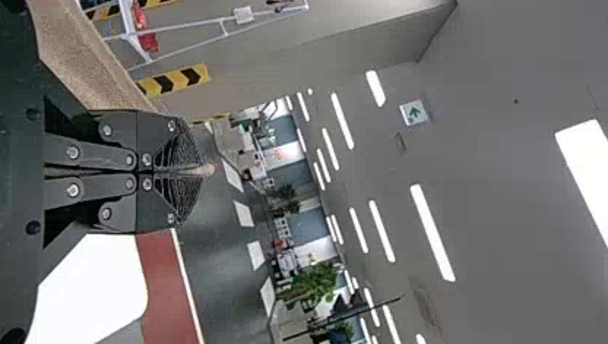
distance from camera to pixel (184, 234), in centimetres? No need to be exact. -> Around 324 cm
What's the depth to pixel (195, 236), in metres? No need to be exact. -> Around 3.52 m
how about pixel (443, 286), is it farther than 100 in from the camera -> Yes
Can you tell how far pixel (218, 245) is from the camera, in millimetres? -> Around 4359 mm
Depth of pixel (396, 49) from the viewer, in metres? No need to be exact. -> Around 2.73 m
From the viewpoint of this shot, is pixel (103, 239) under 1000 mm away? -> Yes
